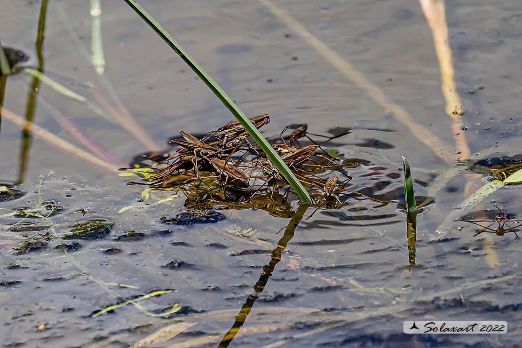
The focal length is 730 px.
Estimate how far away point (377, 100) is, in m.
0.27
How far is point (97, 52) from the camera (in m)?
0.29
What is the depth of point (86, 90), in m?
0.28
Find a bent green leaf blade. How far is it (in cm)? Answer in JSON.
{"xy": [408, 187], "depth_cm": 20.5}
